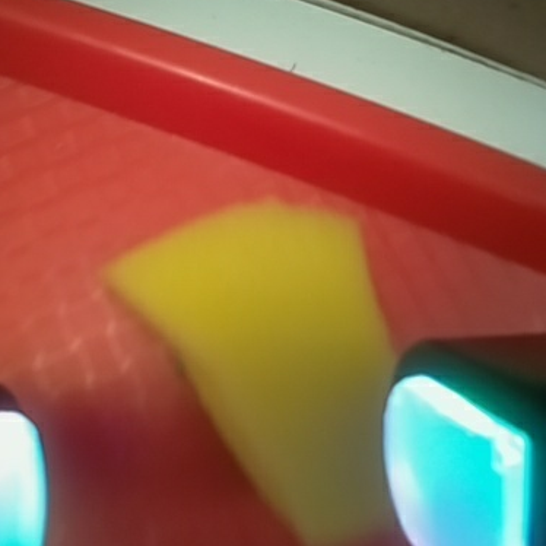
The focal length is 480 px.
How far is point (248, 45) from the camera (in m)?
0.133
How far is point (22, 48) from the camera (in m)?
0.113
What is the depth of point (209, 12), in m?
0.135
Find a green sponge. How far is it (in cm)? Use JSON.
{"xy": [273, 351], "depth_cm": 10.6}
